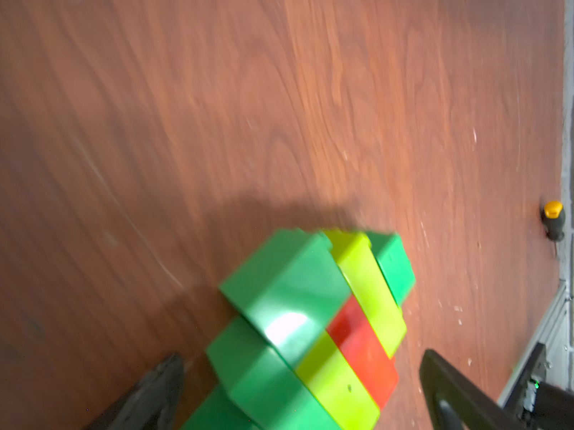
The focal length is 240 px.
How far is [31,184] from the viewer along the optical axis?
78 millimetres

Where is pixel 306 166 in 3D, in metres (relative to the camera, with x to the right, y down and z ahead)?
(0.011, -0.023, 0.126)

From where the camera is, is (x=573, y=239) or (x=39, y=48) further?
(x=573, y=239)

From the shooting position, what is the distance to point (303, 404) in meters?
0.085

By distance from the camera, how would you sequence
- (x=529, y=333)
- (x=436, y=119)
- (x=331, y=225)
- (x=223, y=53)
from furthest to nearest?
(x=529, y=333) > (x=436, y=119) > (x=331, y=225) > (x=223, y=53)

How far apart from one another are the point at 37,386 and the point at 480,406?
0.431ft

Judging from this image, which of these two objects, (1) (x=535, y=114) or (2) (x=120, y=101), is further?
(1) (x=535, y=114)

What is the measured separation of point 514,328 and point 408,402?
26.3cm

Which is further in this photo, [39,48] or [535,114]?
[535,114]

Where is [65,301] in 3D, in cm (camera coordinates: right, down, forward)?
(-7.1, 2.6, 8.2)

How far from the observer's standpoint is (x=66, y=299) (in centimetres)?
8.2

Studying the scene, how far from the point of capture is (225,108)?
105 mm

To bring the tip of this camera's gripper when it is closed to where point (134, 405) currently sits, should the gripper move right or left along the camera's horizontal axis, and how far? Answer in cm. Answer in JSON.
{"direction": "left", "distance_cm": 5.0}

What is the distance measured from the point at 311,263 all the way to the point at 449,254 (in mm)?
181

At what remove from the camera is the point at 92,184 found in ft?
0.277

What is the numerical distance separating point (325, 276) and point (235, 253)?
0.136 feet

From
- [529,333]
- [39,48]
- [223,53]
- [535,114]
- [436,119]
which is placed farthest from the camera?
[529,333]

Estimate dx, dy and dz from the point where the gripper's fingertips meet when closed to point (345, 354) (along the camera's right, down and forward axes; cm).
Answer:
(1.7, 0.1, 0.3)

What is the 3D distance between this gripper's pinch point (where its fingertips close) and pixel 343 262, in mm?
38

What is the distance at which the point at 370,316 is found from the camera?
10.6cm

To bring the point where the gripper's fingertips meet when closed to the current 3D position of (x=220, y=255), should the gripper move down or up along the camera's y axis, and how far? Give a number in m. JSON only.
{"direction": "up", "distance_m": 0.037}

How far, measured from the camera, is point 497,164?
0.843 feet

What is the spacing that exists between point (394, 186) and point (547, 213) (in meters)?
0.374

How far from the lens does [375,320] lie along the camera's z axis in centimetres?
10.8

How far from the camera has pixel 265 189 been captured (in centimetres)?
11.5

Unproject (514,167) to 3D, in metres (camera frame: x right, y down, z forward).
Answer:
(0.289, -0.056, 0.287)

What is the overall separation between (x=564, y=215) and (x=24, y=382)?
22.85 inches
